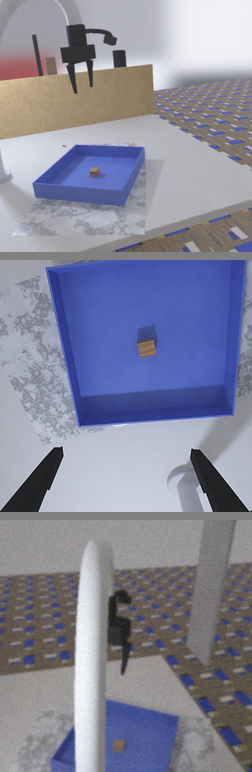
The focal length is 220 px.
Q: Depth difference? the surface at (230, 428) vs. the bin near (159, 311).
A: 0.094 m
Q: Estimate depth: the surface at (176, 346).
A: 0.448 m
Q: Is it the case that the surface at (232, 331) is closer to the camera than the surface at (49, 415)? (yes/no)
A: yes
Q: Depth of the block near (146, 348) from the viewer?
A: 0.427 m
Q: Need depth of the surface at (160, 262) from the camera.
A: 0.394 m
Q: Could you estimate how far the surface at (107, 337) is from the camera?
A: 0.444 m
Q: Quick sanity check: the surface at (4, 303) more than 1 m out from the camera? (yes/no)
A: no
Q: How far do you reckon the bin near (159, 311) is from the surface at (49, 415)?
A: 0.335 m
